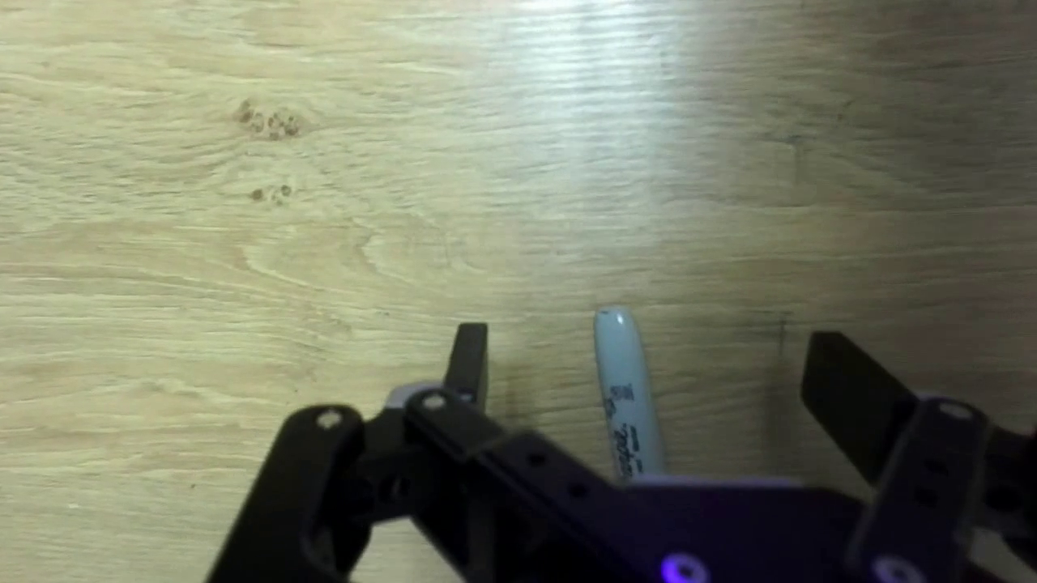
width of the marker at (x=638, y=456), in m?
Just about 0.017 m.
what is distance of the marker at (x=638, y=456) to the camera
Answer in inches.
It's 8.2 in away.
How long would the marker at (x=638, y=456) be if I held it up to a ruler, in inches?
Roughly 2.4 in at its longest.
